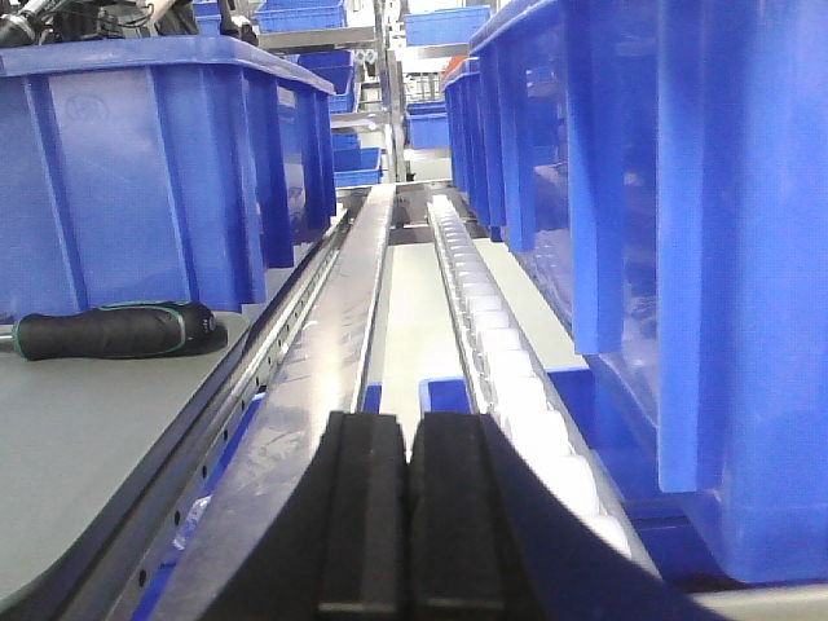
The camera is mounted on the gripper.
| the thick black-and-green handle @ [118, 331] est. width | 3 cm |
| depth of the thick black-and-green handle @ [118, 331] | 34 cm |
